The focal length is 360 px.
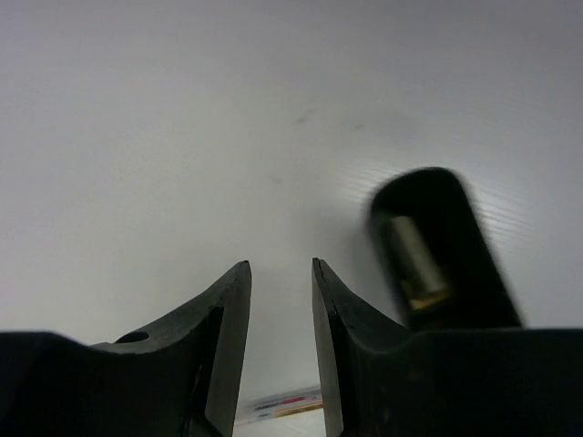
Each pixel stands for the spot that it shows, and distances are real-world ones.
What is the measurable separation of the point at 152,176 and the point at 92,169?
0.06 meters

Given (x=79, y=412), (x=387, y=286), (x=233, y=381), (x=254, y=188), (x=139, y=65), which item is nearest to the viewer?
(x=79, y=412)

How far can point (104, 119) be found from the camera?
0.31 meters

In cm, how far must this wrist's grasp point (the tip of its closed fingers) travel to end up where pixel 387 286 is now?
13.8

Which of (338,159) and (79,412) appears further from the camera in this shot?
(338,159)

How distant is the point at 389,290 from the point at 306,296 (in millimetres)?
61

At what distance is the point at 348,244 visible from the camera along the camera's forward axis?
27.0 cm

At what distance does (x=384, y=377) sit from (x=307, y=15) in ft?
1.02

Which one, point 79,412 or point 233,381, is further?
point 233,381

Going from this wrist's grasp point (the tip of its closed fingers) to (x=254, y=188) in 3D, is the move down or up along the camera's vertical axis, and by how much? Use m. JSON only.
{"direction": "up", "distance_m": 0.045}

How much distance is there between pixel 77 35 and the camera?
32.2 cm

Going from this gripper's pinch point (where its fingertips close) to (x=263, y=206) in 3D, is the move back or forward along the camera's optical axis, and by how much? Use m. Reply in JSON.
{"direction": "forward", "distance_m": 0.133}

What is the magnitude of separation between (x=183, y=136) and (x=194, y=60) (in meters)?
0.07

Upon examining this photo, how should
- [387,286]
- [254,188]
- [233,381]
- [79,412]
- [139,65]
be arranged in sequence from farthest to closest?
[139,65]
[254,188]
[387,286]
[233,381]
[79,412]

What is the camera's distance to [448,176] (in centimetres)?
17.1

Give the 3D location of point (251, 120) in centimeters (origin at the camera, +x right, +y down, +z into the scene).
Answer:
(-3.3, -8.1, 29.0)

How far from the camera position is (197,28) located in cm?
30.5

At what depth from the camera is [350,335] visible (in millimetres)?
74

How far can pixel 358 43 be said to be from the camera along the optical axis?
0.28 metres

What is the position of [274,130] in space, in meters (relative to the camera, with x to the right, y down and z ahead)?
(-0.015, -0.072, 0.287)

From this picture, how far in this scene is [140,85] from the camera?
0.31 m

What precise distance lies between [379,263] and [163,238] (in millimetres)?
172

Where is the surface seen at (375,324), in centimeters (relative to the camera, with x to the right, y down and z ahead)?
(1.9, 2.4, 8.2)

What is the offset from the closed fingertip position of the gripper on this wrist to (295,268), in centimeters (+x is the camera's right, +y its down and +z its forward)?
(0.7, 1.6, 12.5)

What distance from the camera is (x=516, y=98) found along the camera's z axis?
261 mm

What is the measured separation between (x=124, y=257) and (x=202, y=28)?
0.20m

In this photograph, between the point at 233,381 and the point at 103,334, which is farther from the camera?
the point at 103,334
